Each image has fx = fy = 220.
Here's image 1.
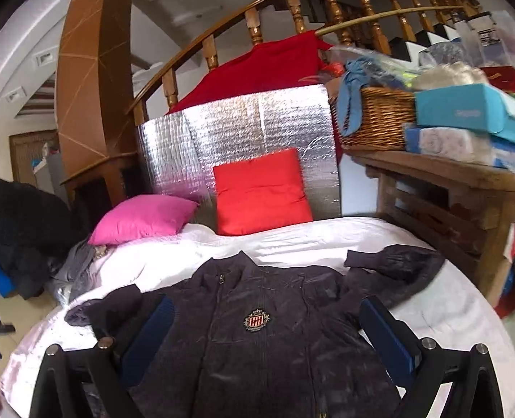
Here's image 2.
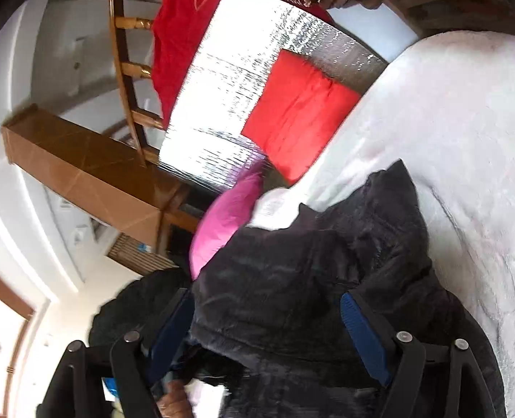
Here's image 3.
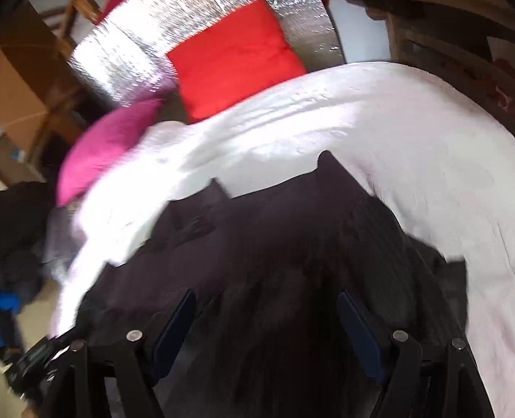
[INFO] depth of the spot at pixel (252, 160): 337 mm
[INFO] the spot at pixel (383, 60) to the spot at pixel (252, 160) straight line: 862 mm
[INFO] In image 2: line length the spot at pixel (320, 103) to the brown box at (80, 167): 1305 mm
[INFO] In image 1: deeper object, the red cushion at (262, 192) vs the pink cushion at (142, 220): the red cushion
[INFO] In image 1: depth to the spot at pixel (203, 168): 1126 mm
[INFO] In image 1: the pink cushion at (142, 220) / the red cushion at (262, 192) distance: 519 mm
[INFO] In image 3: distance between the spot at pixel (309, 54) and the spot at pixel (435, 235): 825 mm
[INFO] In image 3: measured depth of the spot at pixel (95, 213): 571 mm
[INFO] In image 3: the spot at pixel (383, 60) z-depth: 679 mm
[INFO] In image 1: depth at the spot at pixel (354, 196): 1138 mm
